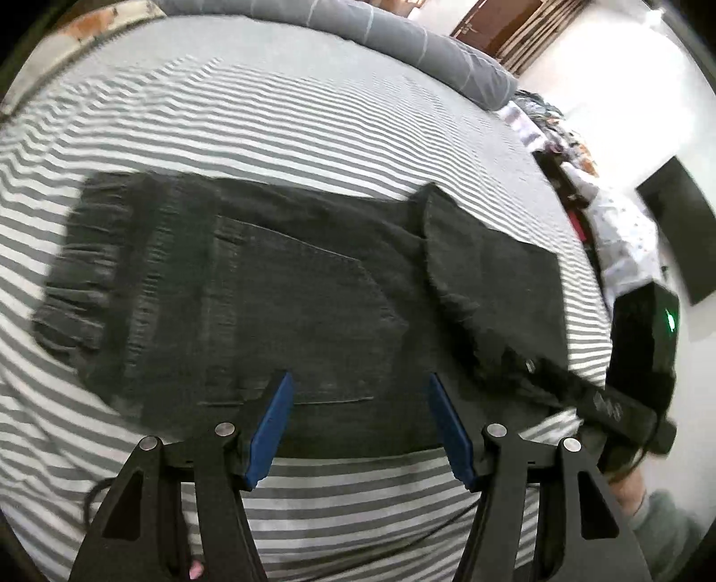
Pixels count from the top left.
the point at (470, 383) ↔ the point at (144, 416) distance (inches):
10
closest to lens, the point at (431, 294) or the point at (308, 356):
point at (308, 356)
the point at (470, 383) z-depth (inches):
9
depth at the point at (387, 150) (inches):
13
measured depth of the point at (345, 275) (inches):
8
